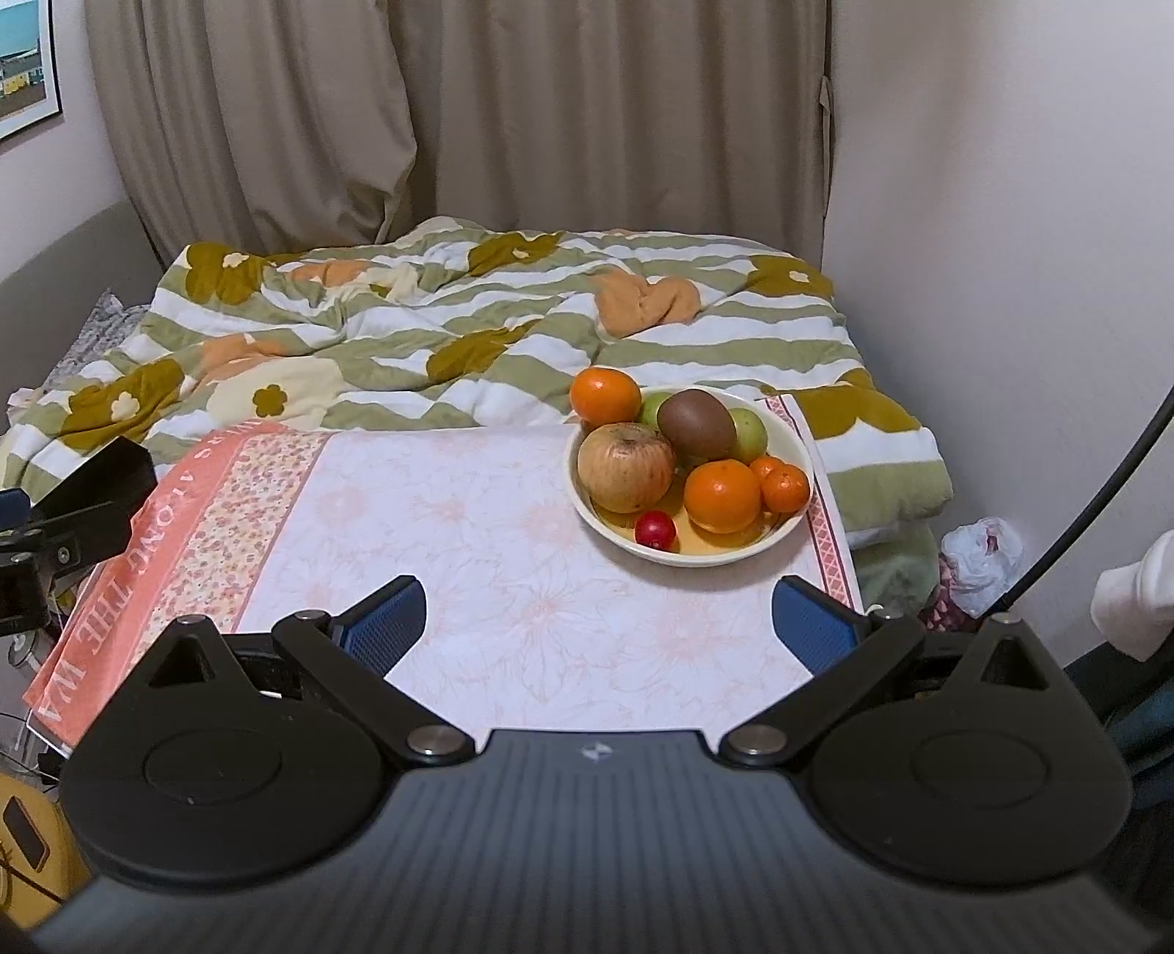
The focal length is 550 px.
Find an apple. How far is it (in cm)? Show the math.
Pixel: (624, 467)
Endpoints: (575, 469), (675, 469)
Apparent size = 675 - 575 = 100 px
True size: about 7.2 cm
Depth = focal length * true size / apparent size = 550 * 7.2 / 100 = 39.6 cm
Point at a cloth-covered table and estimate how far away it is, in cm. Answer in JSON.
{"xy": [469, 557], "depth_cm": 40.3}
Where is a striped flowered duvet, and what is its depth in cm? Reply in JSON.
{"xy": [439, 323], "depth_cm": 104.3}
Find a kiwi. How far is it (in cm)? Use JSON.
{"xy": [695, 424], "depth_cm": 39.4}
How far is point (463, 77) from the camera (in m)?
1.139
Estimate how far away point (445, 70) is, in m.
1.113
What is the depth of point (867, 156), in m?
0.988
